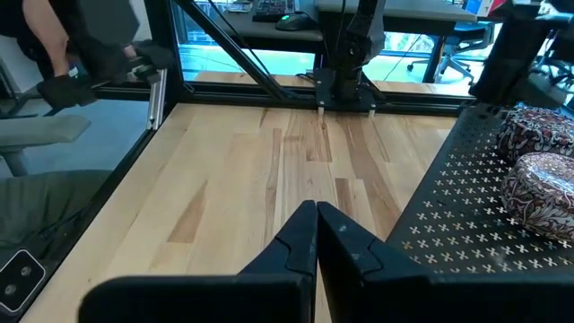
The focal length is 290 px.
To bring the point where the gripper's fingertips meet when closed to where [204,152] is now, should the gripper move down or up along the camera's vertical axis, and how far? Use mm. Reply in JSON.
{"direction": "up", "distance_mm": 35}

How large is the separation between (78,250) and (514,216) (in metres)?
0.424

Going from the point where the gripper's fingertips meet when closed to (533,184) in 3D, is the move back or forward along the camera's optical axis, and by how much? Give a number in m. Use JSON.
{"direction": "forward", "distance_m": 0.083}

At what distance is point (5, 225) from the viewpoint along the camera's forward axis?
0.341m

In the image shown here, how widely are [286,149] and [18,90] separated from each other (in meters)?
2.793

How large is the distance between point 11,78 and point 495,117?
3034mm

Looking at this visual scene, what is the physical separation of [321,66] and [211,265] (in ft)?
2.380

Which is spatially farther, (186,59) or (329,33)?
(329,33)

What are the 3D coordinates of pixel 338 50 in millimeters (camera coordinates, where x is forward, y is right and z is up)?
(573, 91, 220)

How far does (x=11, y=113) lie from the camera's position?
2.028 metres

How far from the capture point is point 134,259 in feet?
1.049

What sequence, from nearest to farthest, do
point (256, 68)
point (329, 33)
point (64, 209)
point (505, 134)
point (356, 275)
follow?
point (356, 275)
point (505, 134)
point (64, 209)
point (256, 68)
point (329, 33)

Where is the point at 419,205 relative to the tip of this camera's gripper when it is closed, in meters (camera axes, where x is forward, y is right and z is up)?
(0.112, 0.086, -0.014)

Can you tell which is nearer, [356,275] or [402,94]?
[356,275]

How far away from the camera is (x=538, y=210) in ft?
0.624

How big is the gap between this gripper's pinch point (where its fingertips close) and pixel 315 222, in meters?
0.024

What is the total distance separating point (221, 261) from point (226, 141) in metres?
0.240

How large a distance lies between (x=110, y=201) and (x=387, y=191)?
38.6cm

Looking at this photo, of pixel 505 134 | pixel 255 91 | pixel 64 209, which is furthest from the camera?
pixel 255 91

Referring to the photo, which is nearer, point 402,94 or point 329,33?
point 402,94

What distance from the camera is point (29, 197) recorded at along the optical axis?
382 millimetres

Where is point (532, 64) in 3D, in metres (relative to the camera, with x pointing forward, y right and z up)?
(0.419, 0.349, 0.142)

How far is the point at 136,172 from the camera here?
432mm

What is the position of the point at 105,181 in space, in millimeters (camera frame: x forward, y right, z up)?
(414, -268, -28)

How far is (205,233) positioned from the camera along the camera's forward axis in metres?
0.353

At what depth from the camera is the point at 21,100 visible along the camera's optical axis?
7.149ft

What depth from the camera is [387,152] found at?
505 mm
